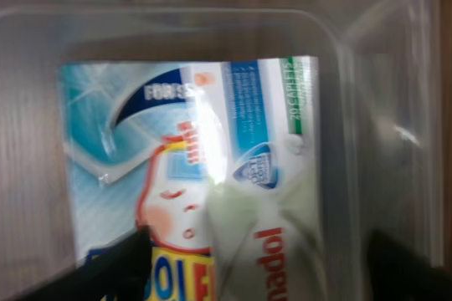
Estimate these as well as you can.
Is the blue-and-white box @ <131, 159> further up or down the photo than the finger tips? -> up
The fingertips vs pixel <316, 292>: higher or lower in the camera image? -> higher
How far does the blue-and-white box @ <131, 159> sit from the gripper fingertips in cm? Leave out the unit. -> 7.1
